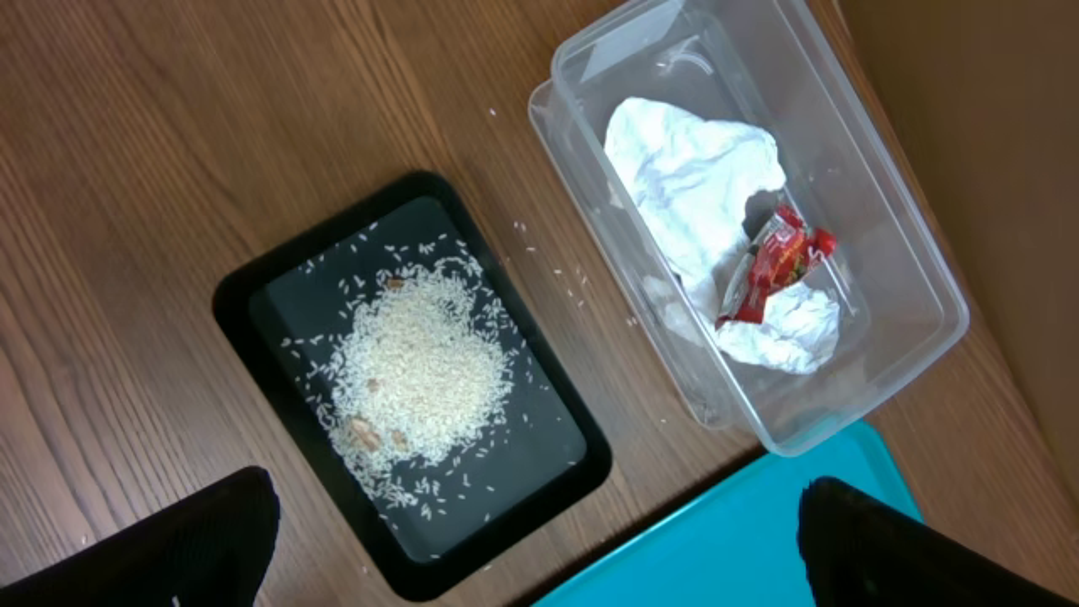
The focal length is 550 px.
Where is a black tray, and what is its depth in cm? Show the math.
Location: (279, 300)
Edges: (316, 226), (519, 540)
Size in pixels = sqrt((519 - 316)**2 + (540 - 226)**2) = 374 px
Actual size ~ 29.0 cm
Depth = focal length * actual size / size in pixels = 550 * 29.0 / 374 = 42.6 cm
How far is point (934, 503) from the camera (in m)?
0.505
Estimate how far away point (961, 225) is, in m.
0.500
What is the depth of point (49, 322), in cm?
38.3
